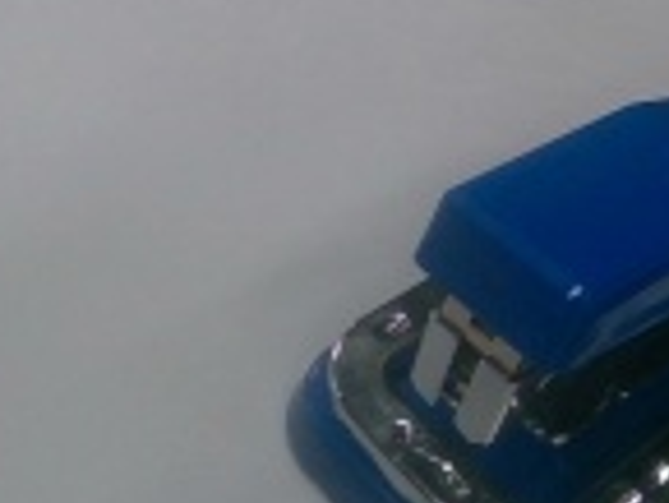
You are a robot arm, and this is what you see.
depth of the stapler at pixel (625, 297)
(in centimeters)

12.6 cm

depth of the surface at (316, 468)
(in centimeters)

16.3 cm

depth of the surface at (173, 302)
(in centimeters)

18.8 cm

depth of the surface at (2, 426)
(in centimeters)

16.4 cm

